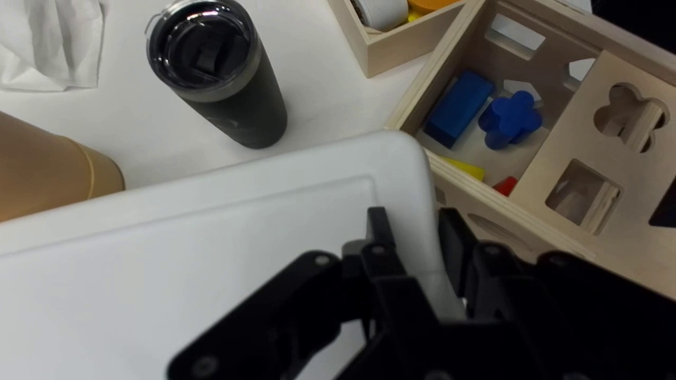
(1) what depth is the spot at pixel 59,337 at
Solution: Close to 18.9 centimeters.
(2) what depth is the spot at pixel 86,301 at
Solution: Close to 18.8 centimeters.
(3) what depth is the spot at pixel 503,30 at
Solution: Close to 30.2 centimeters.
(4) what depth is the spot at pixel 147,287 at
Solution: Close to 18.2 centimeters.
